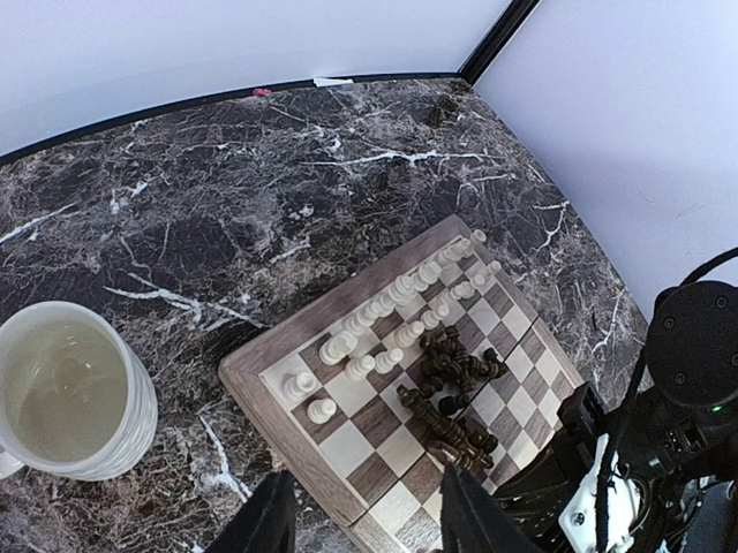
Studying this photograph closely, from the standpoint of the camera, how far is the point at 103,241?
0.904 ft

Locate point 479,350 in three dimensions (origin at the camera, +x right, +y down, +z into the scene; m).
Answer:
(0.108, 0.065, 0.342)

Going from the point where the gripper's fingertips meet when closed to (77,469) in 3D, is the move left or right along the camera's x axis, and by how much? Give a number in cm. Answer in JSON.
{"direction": "left", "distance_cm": 13.7}

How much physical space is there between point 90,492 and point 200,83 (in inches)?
16.27

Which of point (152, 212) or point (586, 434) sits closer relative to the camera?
point (586, 434)

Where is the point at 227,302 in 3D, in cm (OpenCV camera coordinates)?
(-10.3, 1.9, 29.9)

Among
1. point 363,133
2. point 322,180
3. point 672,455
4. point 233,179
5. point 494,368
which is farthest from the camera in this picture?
point 363,133

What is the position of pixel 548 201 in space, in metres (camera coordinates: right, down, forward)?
(0.296, -0.121, 0.564)

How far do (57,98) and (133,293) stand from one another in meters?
0.219

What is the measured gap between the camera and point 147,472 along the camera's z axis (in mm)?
218

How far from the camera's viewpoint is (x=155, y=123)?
0.345 metres

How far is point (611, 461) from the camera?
0.173 meters

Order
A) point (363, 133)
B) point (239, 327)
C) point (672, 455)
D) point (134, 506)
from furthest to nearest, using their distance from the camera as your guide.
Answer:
point (363, 133), point (239, 327), point (134, 506), point (672, 455)

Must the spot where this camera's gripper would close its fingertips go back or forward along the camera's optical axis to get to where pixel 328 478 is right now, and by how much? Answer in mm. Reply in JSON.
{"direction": "forward", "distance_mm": 150}

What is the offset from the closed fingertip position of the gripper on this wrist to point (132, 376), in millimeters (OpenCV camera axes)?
(-116, -5, 80)

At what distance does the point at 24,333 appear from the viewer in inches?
6.35

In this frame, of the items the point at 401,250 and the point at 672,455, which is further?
the point at 401,250

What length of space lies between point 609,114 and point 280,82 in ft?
1.745

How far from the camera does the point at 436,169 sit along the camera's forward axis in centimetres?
47.7

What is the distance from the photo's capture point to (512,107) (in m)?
0.676

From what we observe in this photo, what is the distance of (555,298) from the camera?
0.460 metres

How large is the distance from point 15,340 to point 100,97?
0.281m

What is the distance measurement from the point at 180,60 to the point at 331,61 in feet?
0.715

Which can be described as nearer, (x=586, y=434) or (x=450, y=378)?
(x=586, y=434)

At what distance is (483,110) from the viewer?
619 mm

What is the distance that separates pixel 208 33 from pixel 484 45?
532mm

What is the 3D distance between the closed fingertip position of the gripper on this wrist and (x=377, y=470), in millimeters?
185
